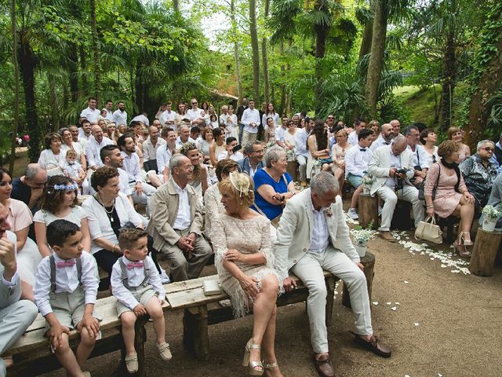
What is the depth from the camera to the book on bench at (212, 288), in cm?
315.8
